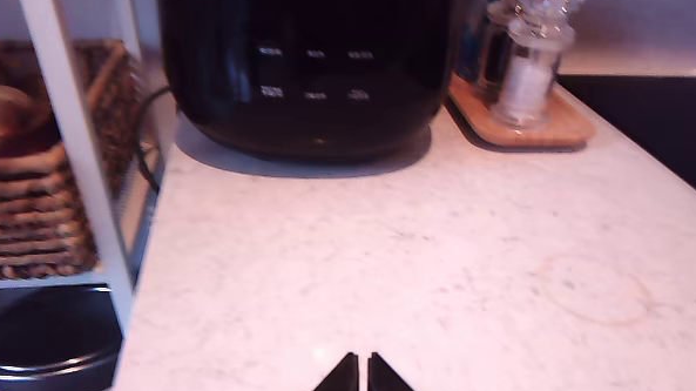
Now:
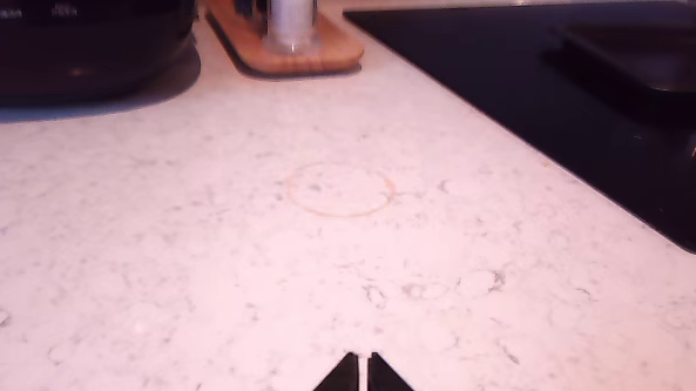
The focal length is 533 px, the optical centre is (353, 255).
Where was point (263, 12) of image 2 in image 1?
[492, 81]
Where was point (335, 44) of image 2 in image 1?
[564, 121]
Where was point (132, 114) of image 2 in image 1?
[381, 179]
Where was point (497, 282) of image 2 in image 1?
out of view
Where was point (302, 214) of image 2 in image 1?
[561, 314]
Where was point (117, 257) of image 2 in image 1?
[403, 337]
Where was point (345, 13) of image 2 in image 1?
[556, 76]
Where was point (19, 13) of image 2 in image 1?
[320, 93]
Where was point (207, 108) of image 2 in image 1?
[446, 179]
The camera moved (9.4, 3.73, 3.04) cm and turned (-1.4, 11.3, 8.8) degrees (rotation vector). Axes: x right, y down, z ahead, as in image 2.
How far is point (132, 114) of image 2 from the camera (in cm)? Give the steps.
Same point in image 1: (381, 179)
Lens distortion: small
Corrected for the turn = (381, 179) rotated by (1.4, -11.3, -8.8) degrees = (262, 169)
Parallax in x = 262 - 132 = 130 px
Pixels from centre = 262 - 353 = -91 px
Depth = (focal length · move right - pixels from centre · move ahead) / parallax = (533 · 9.4 - (-91) · 3.04) / 130 = (5010.2 - (-276.64)) / 130 = 5286.84 / 130 = 40.7 cm
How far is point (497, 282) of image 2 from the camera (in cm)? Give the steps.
Same point in image 1: out of view, so can't triangulate
Depth ≈ 27.4 cm
